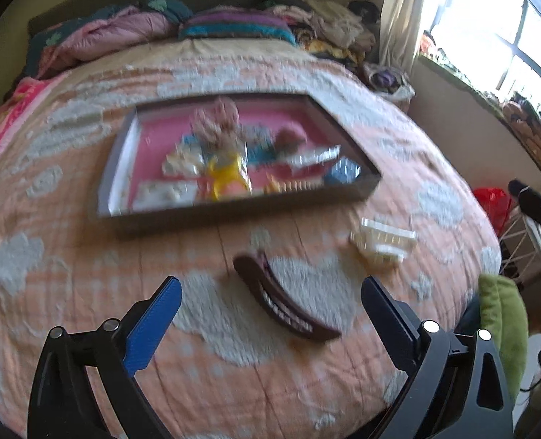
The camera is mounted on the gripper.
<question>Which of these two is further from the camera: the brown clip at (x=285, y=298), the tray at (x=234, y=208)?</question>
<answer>the tray</answer>
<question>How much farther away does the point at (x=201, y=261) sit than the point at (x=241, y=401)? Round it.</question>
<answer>2 inches</answer>
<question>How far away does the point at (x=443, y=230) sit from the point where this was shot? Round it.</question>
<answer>11 inches</answer>
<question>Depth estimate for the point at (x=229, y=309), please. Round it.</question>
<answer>7 inches</answer>
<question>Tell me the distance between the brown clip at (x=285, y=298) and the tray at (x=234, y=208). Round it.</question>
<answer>4 inches</answer>
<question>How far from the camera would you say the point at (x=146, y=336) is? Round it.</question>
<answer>3 inches</answer>
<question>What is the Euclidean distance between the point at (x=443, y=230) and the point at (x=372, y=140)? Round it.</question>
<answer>8 inches</answer>
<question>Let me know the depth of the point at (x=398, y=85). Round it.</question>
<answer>46 inches</answer>
